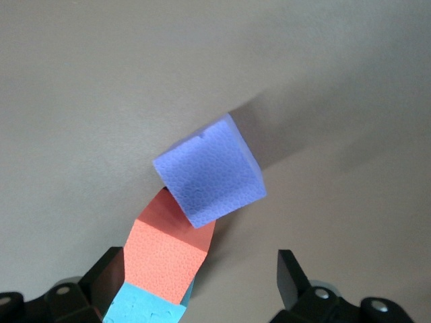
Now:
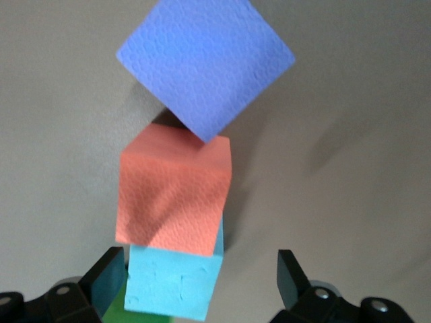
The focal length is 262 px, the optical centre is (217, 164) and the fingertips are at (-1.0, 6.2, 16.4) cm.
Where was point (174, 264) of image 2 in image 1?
[149, 303]
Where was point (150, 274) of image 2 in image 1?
[129, 306]
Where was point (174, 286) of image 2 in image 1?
[144, 320]
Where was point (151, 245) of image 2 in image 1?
[136, 285]
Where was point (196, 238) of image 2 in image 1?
[171, 289]
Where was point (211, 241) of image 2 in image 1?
[180, 294]
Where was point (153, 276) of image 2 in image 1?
[131, 307]
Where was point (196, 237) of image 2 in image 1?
[171, 288]
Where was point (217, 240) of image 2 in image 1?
[185, 294]
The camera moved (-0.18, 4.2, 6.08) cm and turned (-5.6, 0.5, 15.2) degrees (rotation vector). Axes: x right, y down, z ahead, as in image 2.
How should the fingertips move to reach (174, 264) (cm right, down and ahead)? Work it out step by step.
In image 1: (149, 303)
Lens distortion: small, but the point shifts too little to triangulate reliably
Estimated depth: about 16.7 cm
Right of the camera = (x - centre x) * depth / focal length = (174 - 217) * 16.7 / 262 = -2.7 cm
Down from the camera = (y - centre y) * depth / focal length = (264 - 164) * 16.7 / 262 = 6.4 cm
Offset = (right, down, depth) - fingertips = (-2.7, 6.4, 16.7) - (-1.0, 6.2, 16.4) = (-1.7, 0.2, 0.3) cm
Between the fingers? yes
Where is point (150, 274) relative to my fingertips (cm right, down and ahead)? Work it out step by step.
In image 1: (129, 306)
Lens distortion: small, but the point shifts too little to triangulate reliably
Estimated depth: about 17.0 cm
Right of the camera = (x - centre x) * depth / focal length = (150 - 217) * 17.0 / 262 = -4.3 cm
Down from the camera = (y - centre y) * depth / focal length = (274 - 164) * 17.0 / 262 = 7.1 cm
Offset = (right, down, depth) - fingertips = (-4.3, 7.1, 17.0) - (-1.0, 6.2, 16.4) = (-3.3, 0.9, 0.6) cm
Between the fingers? maybe
